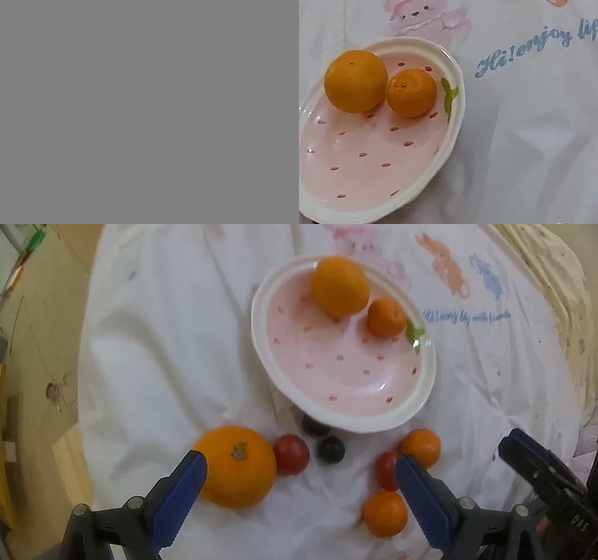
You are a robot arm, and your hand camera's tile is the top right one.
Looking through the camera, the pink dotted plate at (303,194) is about twenty-five centimetres away.
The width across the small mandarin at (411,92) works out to five centimetres.
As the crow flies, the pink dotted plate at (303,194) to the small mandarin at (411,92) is fourteen centimetres.
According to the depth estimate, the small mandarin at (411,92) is twenty-five centimetres from the camera.
